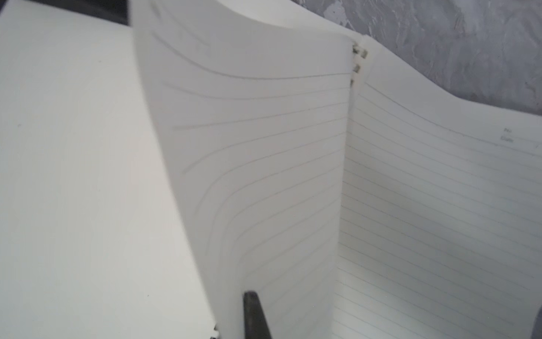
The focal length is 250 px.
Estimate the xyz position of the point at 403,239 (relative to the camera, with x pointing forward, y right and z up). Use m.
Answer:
(0.201, 0.099, -0.049)

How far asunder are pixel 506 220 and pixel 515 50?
135 millimetres

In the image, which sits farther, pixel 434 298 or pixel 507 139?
pixel 507 139

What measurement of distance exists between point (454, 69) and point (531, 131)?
7.2cm

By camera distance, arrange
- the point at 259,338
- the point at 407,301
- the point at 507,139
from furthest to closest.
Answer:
the point at 507,139 → the point at 407,301 → the point at 259,338

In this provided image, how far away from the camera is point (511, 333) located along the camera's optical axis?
7.62 inches

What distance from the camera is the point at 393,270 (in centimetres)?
19.7

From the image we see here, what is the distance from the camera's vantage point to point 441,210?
0.205 metres

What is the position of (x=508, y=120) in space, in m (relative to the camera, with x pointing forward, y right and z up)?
(0.220, 0.189, 0.037)

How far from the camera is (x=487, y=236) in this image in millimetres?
203

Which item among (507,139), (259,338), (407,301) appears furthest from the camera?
(507,139)

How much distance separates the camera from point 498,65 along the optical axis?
0.231 metres

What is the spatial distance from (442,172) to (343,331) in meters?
0.137

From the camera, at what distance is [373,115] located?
0.218 meters

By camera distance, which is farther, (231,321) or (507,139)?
(507,139)

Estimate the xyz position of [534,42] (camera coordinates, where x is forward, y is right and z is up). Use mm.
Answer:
(231, 219, 100)

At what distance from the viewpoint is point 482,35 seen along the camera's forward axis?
0.776 feet

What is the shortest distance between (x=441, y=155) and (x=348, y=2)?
152 mm

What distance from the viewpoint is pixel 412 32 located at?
0.772 ft

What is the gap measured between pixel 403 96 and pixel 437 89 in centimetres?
2.7

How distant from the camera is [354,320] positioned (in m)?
0.191

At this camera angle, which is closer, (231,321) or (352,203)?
(231,321)

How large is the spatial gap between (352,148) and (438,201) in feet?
0.242
